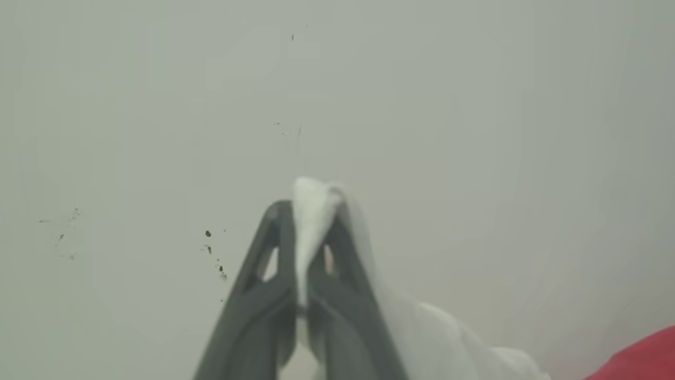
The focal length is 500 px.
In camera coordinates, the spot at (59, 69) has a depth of 32.4 cm.
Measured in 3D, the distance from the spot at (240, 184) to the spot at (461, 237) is 19.6 cm.
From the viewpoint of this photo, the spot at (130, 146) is 33.0 cm away.
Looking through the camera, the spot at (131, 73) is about 33.2 cm away.
